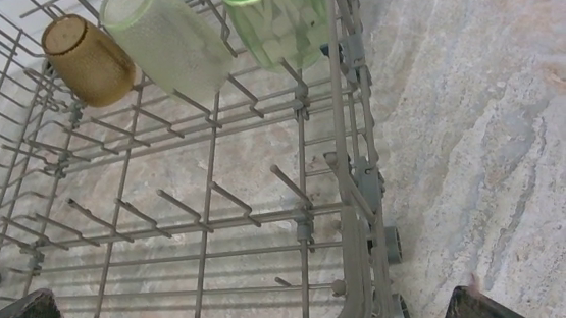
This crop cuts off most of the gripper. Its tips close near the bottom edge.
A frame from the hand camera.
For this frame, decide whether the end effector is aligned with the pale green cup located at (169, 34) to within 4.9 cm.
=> no
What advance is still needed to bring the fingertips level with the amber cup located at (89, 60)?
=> 32.3 cm ahead.
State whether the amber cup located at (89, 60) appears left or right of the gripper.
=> Left, judging by the image.
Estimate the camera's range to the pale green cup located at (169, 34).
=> 33.2 cm or so.
